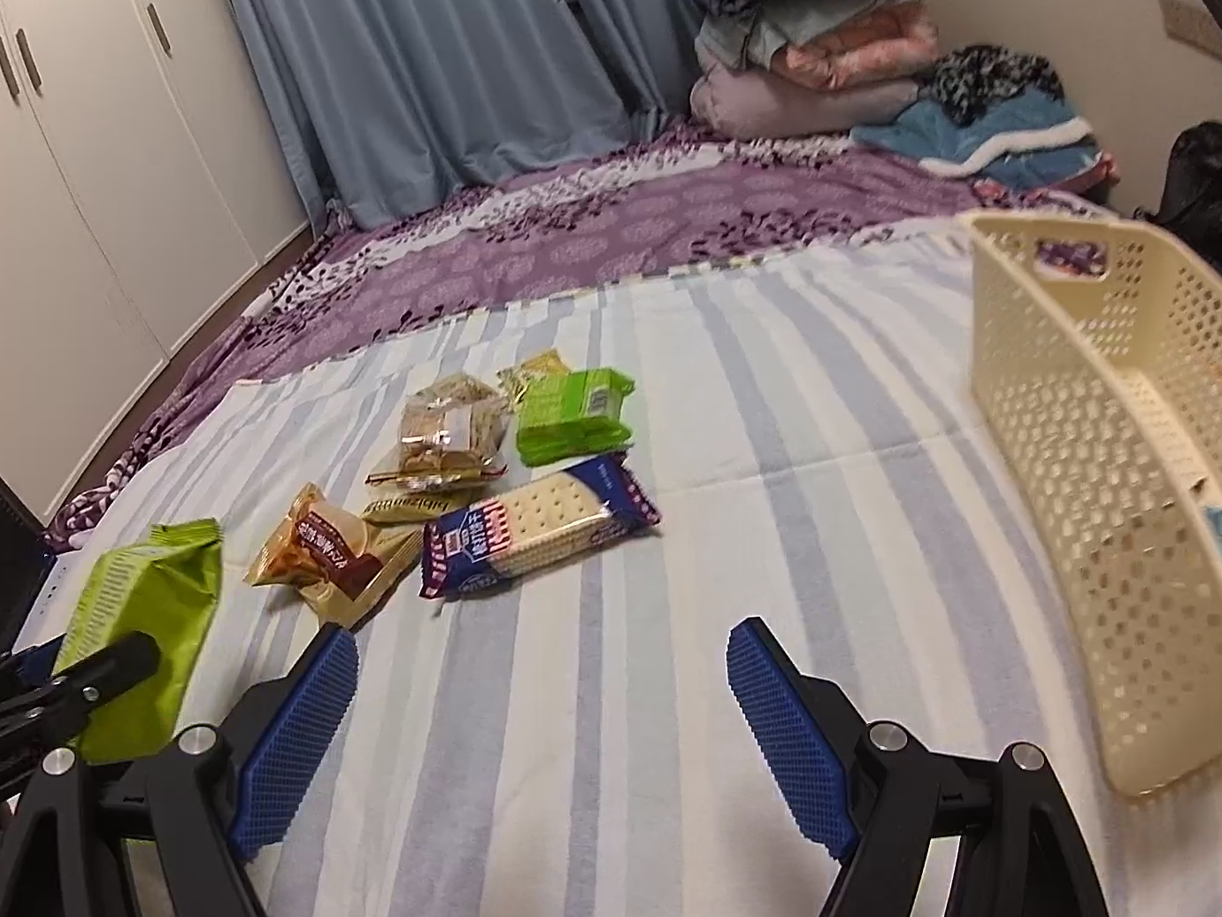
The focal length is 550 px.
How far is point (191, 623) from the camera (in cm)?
18.7
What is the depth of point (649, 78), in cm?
115.4
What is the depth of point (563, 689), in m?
0.22
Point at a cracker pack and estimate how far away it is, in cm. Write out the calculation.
Position in the image: (534, 529)
Endpoints: (421, 570), (642, 487)
Size in pixels = sqrt((642 - 421)^2 + (570 - 487)^2) = 236 px
Physical size: about 12.0 cm
Depth = focal length * physical size / size in pixels = 550 * 12.0 / 236 = 28.0 cm
